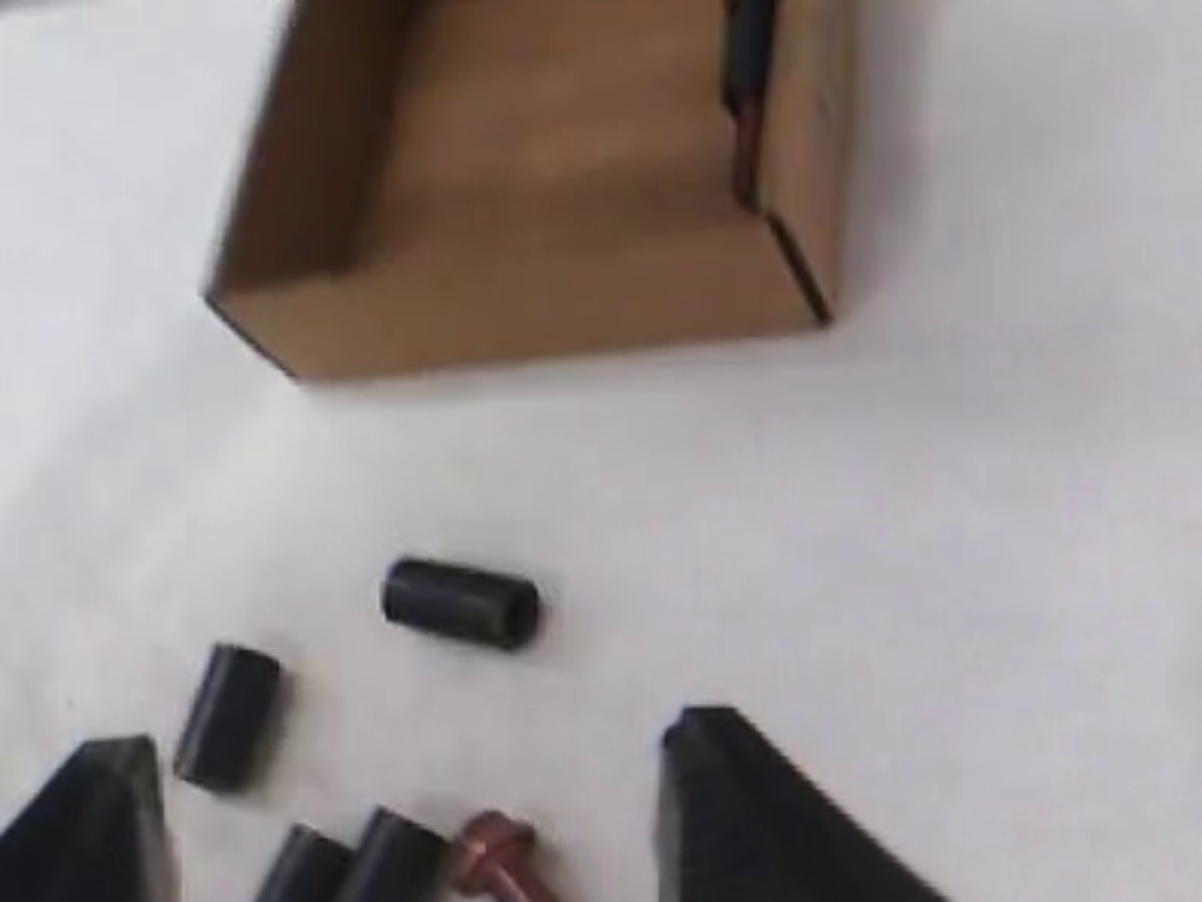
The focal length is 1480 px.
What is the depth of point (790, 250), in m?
0.32
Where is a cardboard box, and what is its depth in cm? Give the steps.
Position in the image: (490, 159)
Edge pixels: (266, 104), (854, 39)
Size in the image = √((854 − 266)² + (104 − 39)²) = 592 px
Actual size ≈ 15.5 cm
Distance = focal length × actual size ÷ size in the image = 1480 × 15.5 ÷ 592 = 38.8 cm
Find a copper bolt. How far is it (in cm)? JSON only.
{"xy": [496, 845], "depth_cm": 30.6}
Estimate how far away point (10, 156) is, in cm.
54.6
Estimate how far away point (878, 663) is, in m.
0.30
